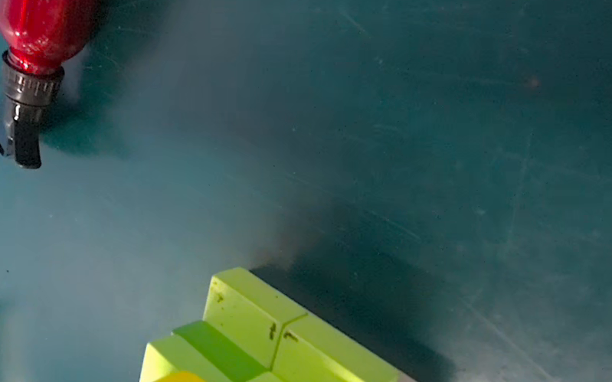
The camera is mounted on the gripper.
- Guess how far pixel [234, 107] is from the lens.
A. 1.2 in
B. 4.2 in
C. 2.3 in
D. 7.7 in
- D. 7.7 in
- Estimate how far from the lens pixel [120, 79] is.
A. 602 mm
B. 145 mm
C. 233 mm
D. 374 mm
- C. 233 mm
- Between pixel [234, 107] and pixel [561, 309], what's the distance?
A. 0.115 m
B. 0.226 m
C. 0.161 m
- A. 0.115 m
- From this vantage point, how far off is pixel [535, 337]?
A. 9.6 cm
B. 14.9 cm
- B. 14.9 cm
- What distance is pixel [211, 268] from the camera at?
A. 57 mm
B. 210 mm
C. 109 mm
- B. 210 mm
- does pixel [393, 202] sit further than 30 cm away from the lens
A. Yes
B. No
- B. No
